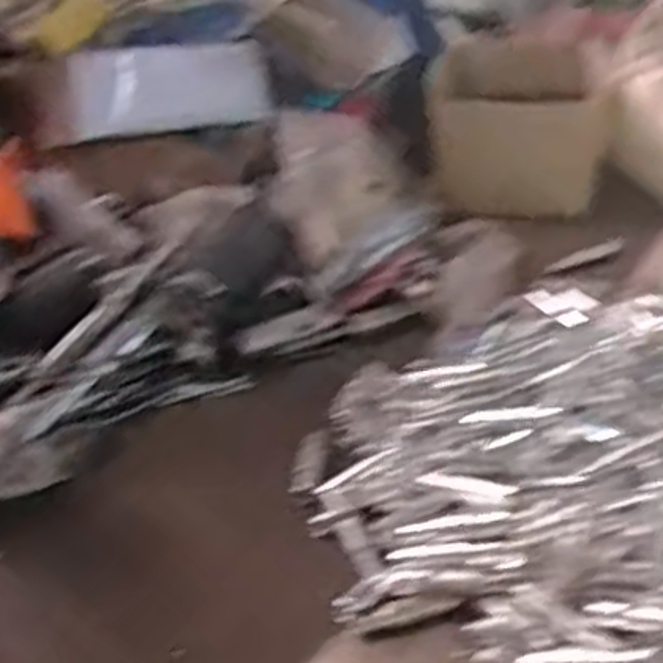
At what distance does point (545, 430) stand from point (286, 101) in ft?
1.396

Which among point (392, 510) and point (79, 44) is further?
point (79, 44)

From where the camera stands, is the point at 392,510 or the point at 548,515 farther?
the point at 392,510

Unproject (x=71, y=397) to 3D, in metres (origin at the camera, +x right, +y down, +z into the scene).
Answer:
(-0.157, 0.040, 0.576)

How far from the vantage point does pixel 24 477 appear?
52.9cm

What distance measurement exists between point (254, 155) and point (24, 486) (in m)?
0.347

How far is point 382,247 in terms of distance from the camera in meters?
0.678

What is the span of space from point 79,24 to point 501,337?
39.9 centimetres

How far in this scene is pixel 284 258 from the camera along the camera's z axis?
69.9 centimetres

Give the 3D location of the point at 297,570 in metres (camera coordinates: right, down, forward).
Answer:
(-0.019, 0.132, 0.527)

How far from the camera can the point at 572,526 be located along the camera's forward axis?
42.1 centimetres

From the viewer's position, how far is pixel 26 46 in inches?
28.42

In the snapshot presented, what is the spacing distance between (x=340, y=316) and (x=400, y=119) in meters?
0.312

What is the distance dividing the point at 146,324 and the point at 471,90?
41.0 cm

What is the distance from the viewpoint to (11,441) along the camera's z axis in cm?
51.6

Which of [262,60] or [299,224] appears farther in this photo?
[262,60]

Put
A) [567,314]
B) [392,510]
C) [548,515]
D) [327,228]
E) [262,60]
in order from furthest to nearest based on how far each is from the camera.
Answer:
[262,60] > [327,228] > [567,314] > [392,510] > [548,515]

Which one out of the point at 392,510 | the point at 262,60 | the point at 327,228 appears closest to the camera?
the point at 392,510

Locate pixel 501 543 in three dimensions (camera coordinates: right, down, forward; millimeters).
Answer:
(79, 99, 442)

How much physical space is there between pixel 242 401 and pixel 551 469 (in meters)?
0.228

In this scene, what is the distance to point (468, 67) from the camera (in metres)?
0.871

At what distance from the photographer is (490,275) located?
0.691 m

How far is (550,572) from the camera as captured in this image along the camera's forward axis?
1.377 feet
